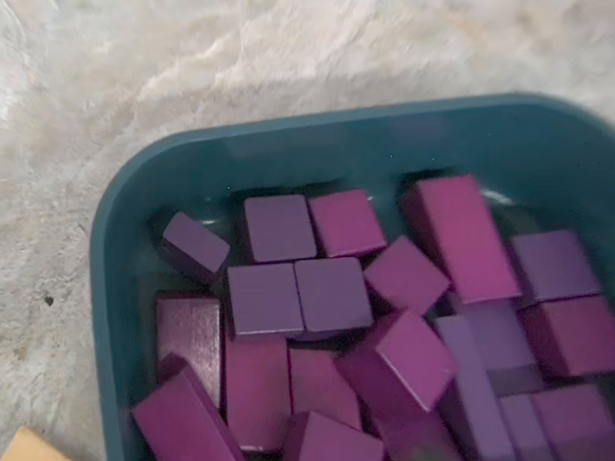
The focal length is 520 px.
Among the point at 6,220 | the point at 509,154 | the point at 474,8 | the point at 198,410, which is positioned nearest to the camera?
the point at 198,410

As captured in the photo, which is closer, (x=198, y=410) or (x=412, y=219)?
(x=198, y=410)

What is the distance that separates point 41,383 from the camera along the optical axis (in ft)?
0.74

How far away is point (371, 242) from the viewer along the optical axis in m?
0.26

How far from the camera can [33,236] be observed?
245 mm

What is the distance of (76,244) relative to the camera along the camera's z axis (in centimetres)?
25.1

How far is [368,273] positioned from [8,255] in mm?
174

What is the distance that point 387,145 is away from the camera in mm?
266

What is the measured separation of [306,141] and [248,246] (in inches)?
2.06

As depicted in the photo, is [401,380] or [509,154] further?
[509,154]

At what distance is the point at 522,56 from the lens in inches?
14.58

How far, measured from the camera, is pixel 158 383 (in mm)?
229

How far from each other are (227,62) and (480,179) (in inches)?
5.90

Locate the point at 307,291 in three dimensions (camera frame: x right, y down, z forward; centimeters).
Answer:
(-0.3, 2.4, 24.3)

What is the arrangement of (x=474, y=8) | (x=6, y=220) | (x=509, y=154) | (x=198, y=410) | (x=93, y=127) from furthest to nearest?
1. (x=474, y=8)
2. (x=509, y=154)
3. (x=93, y=127)
4. (x=6, y=220)
5. (x=198, y=410)

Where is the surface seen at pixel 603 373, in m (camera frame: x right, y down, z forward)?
(0.117, 0.054, 0.274)

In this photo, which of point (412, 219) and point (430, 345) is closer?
point (430, 345)

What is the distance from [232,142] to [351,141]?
0.189 ft

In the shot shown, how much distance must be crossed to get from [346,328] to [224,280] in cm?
5.5

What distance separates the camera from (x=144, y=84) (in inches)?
11.49

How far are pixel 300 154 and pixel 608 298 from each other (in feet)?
0.50

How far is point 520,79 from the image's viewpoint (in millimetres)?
363

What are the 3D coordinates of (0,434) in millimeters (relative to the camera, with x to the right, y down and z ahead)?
(-134, 86, 214)
